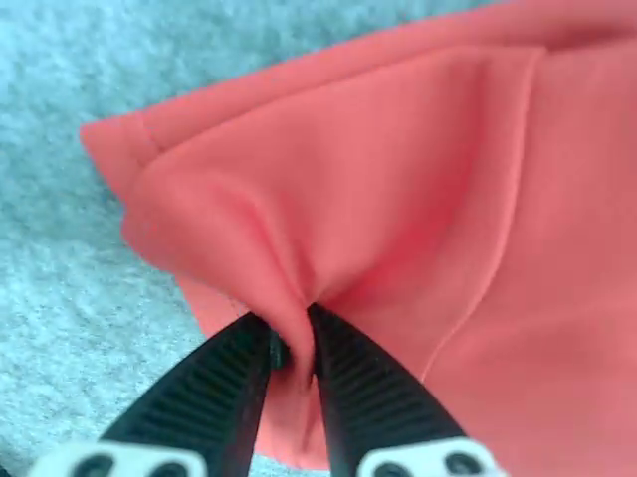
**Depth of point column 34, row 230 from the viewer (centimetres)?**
11.4 centimetres.

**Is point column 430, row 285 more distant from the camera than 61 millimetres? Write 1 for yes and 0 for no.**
1

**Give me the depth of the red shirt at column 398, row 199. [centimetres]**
9.7 centimetres.

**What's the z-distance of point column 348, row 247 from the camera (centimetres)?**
10.4 centimetres.

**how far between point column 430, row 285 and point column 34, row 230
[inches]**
3.9 inches.

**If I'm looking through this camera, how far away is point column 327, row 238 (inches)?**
4.0 inches.

